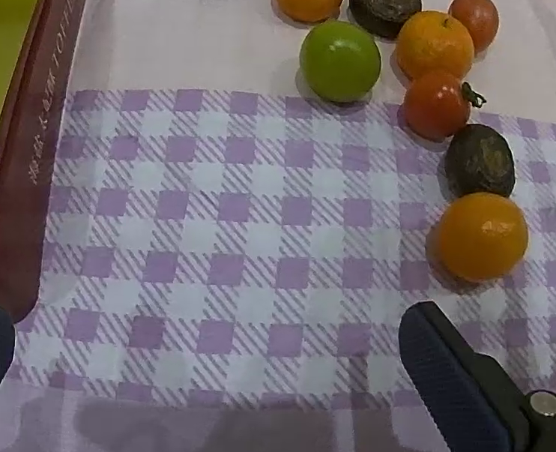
What is the distance between the camera and the spot at (4, 417)?
Answer:
About 14.6 cm.
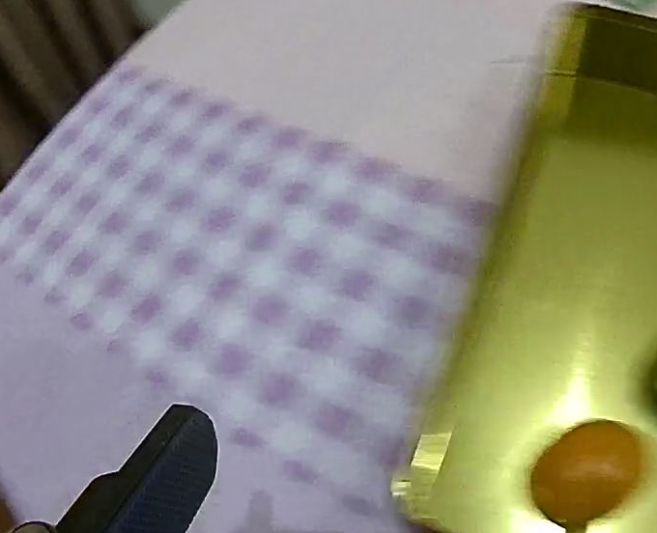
What is the distance between the camera and the spot at (167, 517)?
Answer:
About 9.3 cm.
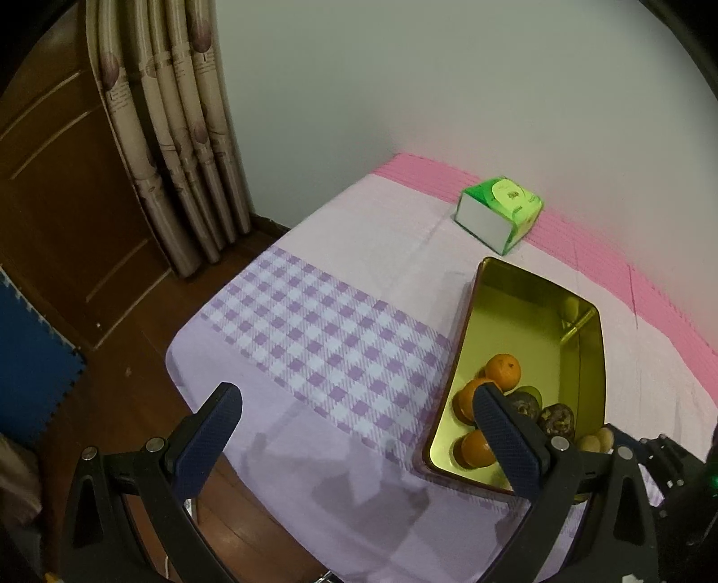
What is the distance between the camera and the spot at (317, 334)?
Answer:
About 28.5 cm.
